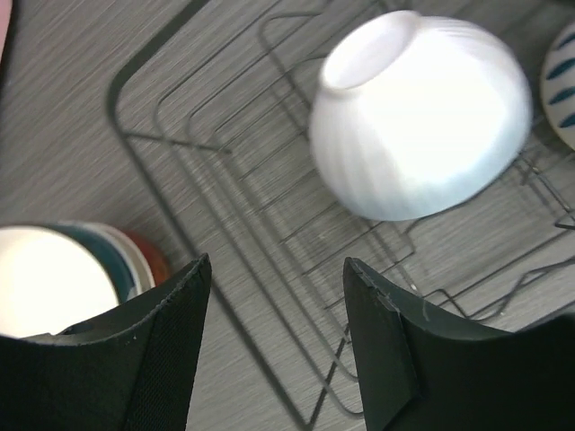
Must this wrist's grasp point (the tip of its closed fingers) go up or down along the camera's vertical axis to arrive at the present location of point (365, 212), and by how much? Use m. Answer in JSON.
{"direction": "up", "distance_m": 0.021}

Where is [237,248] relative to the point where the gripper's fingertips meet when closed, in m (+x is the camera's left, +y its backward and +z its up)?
(0.040, -0.154, -0.008)

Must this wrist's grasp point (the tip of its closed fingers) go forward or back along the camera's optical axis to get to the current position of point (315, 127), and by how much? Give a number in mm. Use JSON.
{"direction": "forward", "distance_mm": 43}

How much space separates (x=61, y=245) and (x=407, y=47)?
0.710 feet

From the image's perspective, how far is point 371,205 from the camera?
0.603 feet

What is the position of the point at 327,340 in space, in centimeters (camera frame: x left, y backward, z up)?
(-3.2, -28.7, -10.1)

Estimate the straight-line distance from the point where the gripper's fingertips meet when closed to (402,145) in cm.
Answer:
7.5

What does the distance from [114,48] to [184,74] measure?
0.263 ft

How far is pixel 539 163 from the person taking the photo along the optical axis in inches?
9.74

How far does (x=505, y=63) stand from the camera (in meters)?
0.160

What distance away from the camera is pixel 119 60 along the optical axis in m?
0.328

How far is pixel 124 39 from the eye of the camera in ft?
1.070

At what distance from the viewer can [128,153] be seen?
32.7 cm

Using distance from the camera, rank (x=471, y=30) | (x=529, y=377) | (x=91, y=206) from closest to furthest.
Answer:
(x=529, y=377) → (x=471, y=30) → (x=91, y=206)

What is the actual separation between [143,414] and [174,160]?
26.8 centimetres

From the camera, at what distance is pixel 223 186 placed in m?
0.305

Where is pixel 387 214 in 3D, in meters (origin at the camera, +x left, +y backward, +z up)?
(-0.051, -0.183, 0.002)

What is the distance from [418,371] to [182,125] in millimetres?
293

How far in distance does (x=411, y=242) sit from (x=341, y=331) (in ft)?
0.296

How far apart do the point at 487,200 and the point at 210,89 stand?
0.789 feet

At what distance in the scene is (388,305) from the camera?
0.298 feet

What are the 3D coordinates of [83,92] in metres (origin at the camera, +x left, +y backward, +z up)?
(0.199, -0.338, 0.121)

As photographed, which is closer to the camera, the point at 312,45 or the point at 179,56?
the point at 312,45

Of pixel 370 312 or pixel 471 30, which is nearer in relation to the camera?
pixel 370 312

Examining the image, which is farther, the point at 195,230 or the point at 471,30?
the point at 195,230

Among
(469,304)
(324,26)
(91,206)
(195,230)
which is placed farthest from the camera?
(91,206)

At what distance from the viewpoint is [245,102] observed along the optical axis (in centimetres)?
29.9
